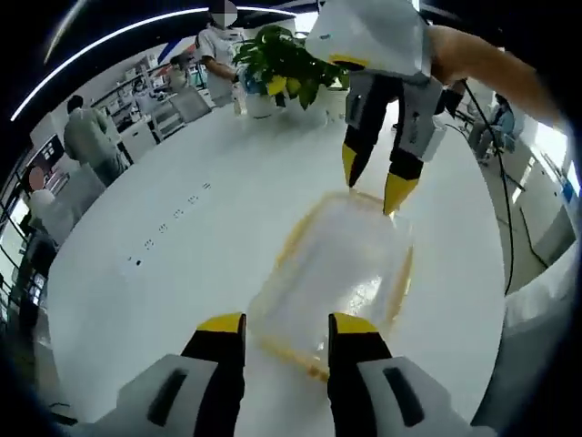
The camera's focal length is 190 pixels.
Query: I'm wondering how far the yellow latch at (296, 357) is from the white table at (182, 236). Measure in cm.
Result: It comes to 26.2 cm.
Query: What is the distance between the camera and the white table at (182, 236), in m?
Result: About 0.299 m.
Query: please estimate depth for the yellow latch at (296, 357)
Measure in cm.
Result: 16.7 cm from the camera.
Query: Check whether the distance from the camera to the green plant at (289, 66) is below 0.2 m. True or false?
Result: False
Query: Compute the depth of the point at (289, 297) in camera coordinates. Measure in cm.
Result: The camera is 21.3 cm from the point at (289, 297).
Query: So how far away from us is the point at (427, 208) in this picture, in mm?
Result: Estimated at 269 mm.
